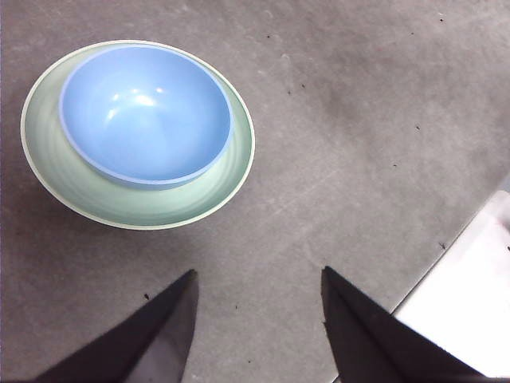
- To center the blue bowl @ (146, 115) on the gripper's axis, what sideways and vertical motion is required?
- The offset is 11.3 cm to the left and 1.7 cm up.
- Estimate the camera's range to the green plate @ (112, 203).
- Estimated at 30.5 cm.
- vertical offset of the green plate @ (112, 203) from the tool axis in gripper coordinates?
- The TCP, moving up or down in the gripper's frame to center on the green plate @ (112, 203), needs to go 4.5 cm down.
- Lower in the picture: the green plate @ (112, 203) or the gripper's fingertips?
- The gripper's fingertips are lower in the picture.
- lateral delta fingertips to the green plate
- Close to 12.6 cm to the left.
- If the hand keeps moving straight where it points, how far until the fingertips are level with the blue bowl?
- It's 25.2 cm.
